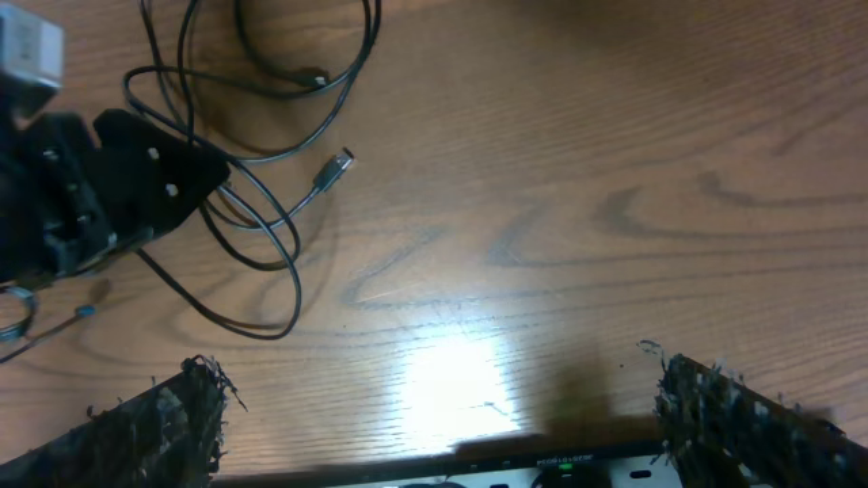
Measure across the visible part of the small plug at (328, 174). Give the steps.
True span ~ 4.4 cm
Edges: (316, 188), (350, 152)
Span in the image = sqrt((350 - 316)**2 + (188 - 152)**2) = 50 px
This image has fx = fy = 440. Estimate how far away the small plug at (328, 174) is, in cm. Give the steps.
Depth = focal length * true span / span in the image = 440 * 4.4 / 50 = 38.7 cm
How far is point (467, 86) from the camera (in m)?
0.362
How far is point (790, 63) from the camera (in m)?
0.320
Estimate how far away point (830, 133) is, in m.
0.319
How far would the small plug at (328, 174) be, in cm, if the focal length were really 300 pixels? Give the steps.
Depth = focal length * true span / span in the image = 300 * 4.4 / 50 = 26.4 cm
